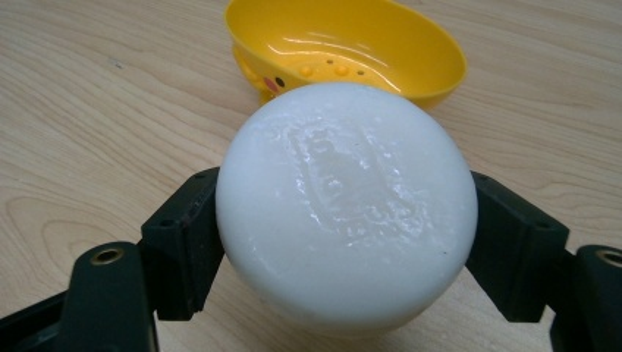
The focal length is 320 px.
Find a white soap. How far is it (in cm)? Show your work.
Pixel: (346, 201)
Edges: (254, 115), (435, 296)
Size in pixels = √((435 - 254)² + (296 - 115)²) = 256 px
Real size ≈ 6.1 cm
Distance from the camera = focal length × real size / size in pixels = 320 × 6.1 / 256 = 7.6 cm
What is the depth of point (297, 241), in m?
0.07
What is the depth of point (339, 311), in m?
0.07
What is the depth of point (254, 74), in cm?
16.0
